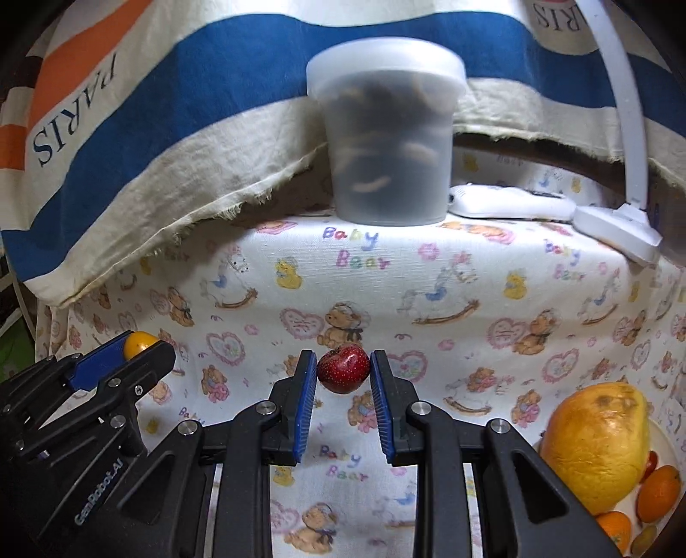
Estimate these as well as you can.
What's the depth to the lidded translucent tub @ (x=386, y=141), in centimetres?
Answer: 12.5 centimetres
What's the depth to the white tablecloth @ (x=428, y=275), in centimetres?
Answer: 13.5 centimetres
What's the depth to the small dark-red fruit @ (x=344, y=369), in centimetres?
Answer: 11.3 centimetres
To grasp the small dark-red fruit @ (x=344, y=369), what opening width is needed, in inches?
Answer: 1.0 inches
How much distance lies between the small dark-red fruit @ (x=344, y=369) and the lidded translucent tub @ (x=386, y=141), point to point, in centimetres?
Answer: 11.8 centimetres
